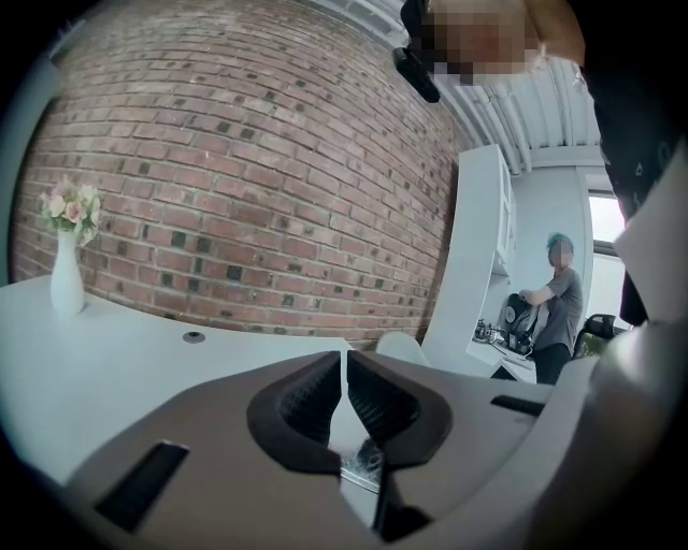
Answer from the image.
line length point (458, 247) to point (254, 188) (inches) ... 39.3
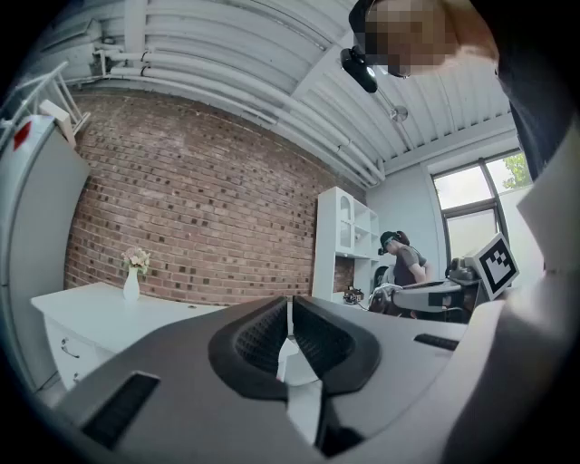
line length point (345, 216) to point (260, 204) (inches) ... 34.9
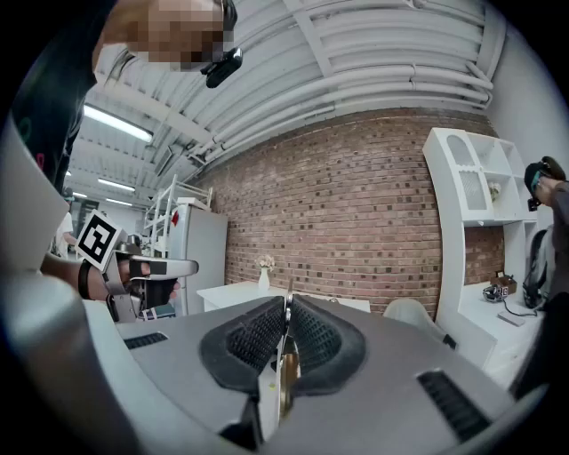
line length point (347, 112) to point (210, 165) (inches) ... 102.5
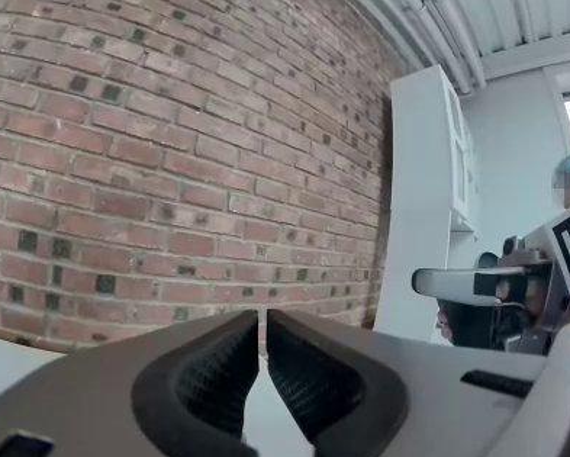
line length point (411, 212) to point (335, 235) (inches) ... 14.0
